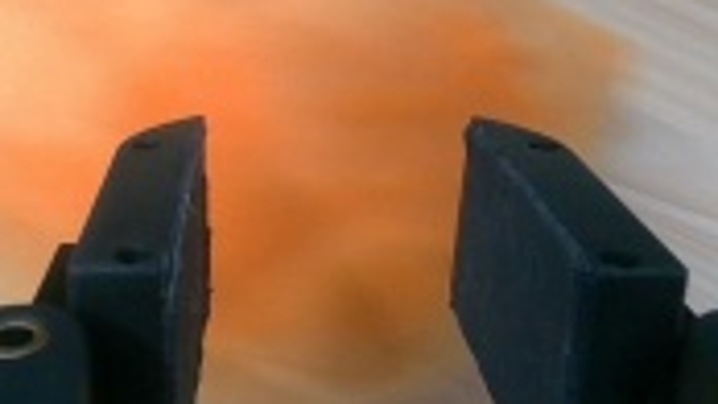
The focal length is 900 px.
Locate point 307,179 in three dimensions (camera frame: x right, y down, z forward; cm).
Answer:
(-1.0, -0.4, 17.3)

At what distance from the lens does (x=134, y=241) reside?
7.8 cm

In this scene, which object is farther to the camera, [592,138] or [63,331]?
[592,138]

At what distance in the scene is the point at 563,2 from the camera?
0.269m

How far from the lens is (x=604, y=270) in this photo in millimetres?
78

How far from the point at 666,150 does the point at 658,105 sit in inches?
0.57

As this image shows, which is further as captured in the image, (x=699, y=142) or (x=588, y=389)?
(x=699, y=142)

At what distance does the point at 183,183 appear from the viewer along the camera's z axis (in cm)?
9.1

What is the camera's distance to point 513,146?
103 millimetres

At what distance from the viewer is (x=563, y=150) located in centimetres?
10.3

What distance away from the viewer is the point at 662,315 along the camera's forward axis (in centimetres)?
8.0

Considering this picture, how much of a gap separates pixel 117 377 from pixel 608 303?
4.2cm

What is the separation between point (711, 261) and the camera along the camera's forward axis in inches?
8.99

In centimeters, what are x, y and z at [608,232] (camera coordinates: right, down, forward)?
(2.2, 0.3, 8.4)

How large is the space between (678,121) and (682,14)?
1.48 inches

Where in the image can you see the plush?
(262,175)

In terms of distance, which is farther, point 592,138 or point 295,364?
point 592,138

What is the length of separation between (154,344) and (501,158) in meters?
0.043
